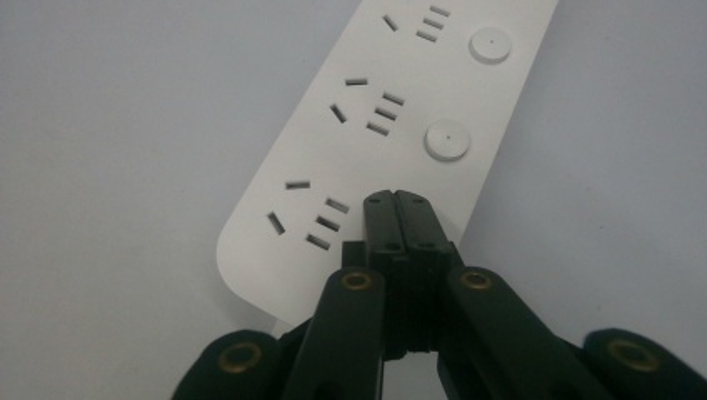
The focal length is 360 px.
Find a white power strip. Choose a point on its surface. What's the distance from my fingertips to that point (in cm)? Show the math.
Where the fingertips would meet: pixel (381, 220), depth ≈ 11.2 cm
White power strip: pixel (396, 127), depth ≈ 11.9 cm
Ahead = object depth − fingertip depth = 11.9 − 11.2 = 0.7 cm
Right of the fingertips ≈ 0.5 cm
Down from the fingertips ≈ -3.0 cm
Straight-line distance = √(ahead² + right² + down²) = √(0.7² + 0.5² + (-3.0)²) = 3.1 cm
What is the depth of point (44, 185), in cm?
14.6
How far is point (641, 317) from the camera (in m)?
0.132
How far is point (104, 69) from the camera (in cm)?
16.2
